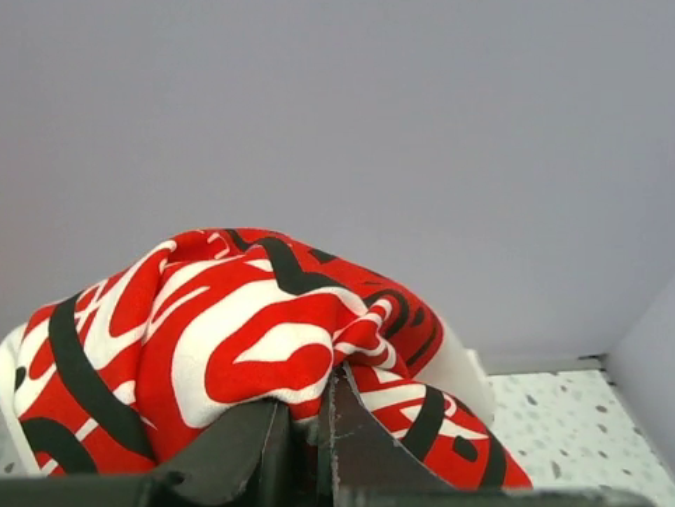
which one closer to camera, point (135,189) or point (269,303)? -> Point (269,303)
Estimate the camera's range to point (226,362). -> About 11.5 centimetres
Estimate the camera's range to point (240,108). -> About 50.0 centimetres
